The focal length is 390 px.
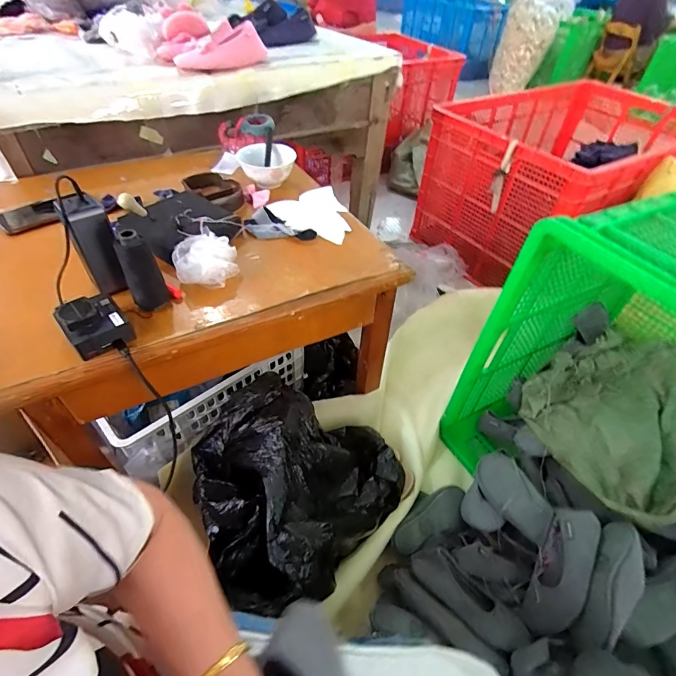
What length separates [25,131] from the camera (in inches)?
32.85

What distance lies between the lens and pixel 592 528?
0.711 m

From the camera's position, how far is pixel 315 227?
0.750m

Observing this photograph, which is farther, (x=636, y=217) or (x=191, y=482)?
(x=191, y=482)

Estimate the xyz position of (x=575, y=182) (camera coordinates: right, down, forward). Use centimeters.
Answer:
(70.5, -45.6, 119.7)

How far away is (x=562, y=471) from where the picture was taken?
0.916 meters

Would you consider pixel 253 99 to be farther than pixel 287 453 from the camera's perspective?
Yes

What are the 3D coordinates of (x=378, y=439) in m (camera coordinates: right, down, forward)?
(0.094, 0.240, 0.892)

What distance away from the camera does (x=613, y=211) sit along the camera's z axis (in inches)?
28.12

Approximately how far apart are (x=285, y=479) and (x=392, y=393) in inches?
19.09

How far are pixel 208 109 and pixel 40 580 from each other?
1019 millimetres

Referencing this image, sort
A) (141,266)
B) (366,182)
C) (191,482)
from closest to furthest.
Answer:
(141,266), (191,482), (366,182)

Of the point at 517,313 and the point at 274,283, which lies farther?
the point at 517,313

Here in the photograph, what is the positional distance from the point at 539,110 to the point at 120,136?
1.809 m

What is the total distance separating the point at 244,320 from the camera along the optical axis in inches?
22.73

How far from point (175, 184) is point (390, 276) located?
1.805ft

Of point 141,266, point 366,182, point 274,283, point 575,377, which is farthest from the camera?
point 366,182

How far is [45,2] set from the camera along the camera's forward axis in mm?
1276

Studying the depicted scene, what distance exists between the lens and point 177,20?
0.929m

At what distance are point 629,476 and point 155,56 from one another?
1434mm

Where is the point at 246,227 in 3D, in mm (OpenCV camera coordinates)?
(-168, -197, 722)

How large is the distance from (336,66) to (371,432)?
0.942 m

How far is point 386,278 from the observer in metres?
0.666
